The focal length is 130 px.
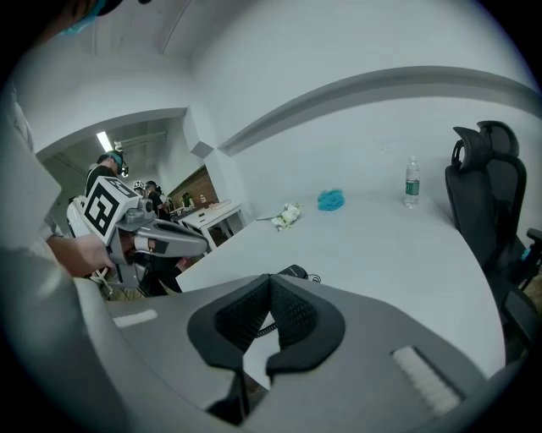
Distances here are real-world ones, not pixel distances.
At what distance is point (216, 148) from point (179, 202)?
370.6cm

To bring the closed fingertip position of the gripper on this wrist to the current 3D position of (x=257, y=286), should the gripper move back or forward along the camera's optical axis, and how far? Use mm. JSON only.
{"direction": "back", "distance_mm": 25}

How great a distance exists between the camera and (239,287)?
0.253 feet

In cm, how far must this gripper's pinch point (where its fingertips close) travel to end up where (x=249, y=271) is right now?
35.1

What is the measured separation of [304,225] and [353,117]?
2.640 feet

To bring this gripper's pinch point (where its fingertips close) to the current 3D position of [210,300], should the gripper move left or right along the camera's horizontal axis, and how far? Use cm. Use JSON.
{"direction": "left", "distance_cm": 2.5}

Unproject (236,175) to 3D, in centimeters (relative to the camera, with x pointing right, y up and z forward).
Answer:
(-45.0, 50.1, 158.7)

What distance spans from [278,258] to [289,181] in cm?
86.6

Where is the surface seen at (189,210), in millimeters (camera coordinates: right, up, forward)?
(-1610, 79, 2261)

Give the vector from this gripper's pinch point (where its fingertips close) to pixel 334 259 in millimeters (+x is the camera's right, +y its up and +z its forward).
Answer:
(198, -83, 245)

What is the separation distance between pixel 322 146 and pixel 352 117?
300mm

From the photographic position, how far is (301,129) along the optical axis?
899 mm

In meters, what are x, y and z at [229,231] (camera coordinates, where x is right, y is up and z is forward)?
(-0.736, -0.304, 2.196)

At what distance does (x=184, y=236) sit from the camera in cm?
15.4

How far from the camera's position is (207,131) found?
4.258 feet

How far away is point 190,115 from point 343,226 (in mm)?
1920

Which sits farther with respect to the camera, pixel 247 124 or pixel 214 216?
pixel 214 216

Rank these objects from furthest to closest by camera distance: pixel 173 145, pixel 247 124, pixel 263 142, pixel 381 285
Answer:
pixel 173 145
pixel 263 142
pixel 247 124
pixel 381 285

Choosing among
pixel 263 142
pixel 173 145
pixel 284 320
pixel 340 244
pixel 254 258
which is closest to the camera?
pixel 284 320

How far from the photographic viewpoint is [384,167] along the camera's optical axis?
0.663m

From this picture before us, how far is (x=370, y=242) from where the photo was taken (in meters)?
0.351

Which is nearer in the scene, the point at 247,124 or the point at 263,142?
the point at 247,124

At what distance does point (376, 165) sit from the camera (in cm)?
69.0

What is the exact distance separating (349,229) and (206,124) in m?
1.793

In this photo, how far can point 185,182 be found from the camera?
2.930m

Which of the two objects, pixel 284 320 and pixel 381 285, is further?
pixel 381 285

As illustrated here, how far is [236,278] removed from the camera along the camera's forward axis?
39.9 cm
